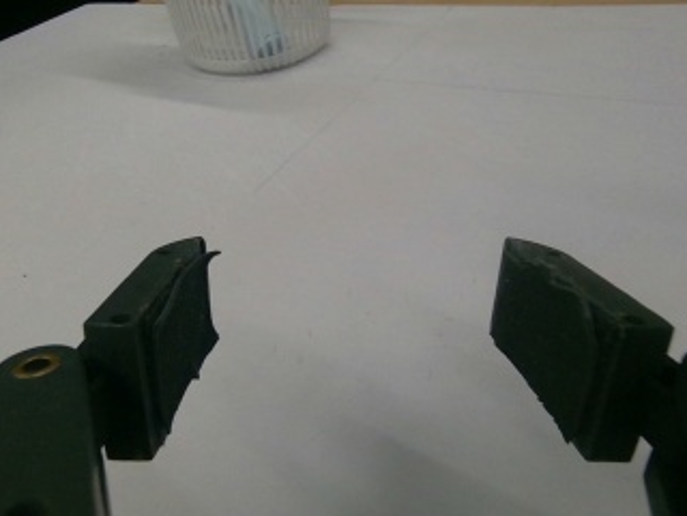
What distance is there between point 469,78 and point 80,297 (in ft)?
0.831

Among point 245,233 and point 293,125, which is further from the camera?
point 293,125

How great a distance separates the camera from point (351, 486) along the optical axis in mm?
128

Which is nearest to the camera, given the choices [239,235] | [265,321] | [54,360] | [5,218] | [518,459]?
[54,360]

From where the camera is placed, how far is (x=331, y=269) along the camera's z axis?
0.619 ft

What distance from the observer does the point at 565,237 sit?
0.621 ft

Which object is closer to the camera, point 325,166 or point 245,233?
point 245,233

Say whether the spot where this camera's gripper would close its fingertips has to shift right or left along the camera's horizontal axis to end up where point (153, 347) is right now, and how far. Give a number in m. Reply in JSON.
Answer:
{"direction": "left", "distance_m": 0.031}

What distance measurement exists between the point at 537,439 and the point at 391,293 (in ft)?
0.223

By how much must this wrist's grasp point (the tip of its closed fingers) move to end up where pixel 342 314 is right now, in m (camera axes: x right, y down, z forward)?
(-0.002, 0.012, 0.059)

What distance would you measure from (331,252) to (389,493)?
0.098m

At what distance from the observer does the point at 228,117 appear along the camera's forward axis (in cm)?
29.7

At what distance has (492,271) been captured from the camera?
18.0 cm

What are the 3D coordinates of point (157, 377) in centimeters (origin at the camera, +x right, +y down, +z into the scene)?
(-2.9, 1.9, 7.2)

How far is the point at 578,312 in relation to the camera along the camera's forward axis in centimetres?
8.1

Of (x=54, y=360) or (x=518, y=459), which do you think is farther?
(x=518, y=459)

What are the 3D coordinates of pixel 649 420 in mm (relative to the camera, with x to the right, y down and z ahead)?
(48, 26, 76)

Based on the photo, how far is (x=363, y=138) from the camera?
0.259m

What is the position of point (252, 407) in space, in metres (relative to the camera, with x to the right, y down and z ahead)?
(-0.029, 0.048, 0.148)

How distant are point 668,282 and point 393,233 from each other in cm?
9.9

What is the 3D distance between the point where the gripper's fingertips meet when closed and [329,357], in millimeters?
53

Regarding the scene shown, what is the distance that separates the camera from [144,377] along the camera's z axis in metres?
0.070

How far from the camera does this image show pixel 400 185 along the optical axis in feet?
0.736

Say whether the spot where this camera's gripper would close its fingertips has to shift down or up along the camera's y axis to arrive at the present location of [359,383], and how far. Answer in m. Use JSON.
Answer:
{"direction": "down", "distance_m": 0.032}

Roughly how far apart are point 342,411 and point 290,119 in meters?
0.197

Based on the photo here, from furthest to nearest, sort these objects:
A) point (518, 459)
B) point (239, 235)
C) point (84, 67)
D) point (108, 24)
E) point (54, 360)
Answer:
point (108, 24) > point (84, 67) > point (239, 235) > point (518, 459) > point (54, 360)

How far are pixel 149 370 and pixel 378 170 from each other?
0.181 metres
